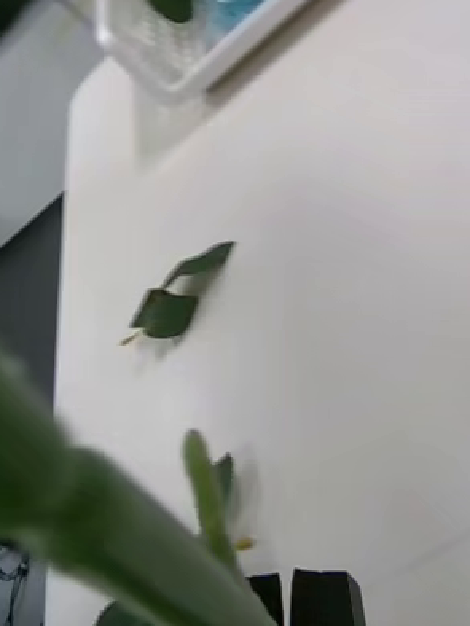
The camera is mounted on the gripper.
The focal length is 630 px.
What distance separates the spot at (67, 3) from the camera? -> 2156 millimeters
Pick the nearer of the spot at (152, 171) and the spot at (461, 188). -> The spot at (461, 188)
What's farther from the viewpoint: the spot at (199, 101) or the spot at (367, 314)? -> The spot at (199, 101)
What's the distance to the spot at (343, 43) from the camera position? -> 538 millimeters
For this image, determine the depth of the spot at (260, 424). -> 395 millimeters
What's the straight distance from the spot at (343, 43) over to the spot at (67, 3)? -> 1946 millimeters
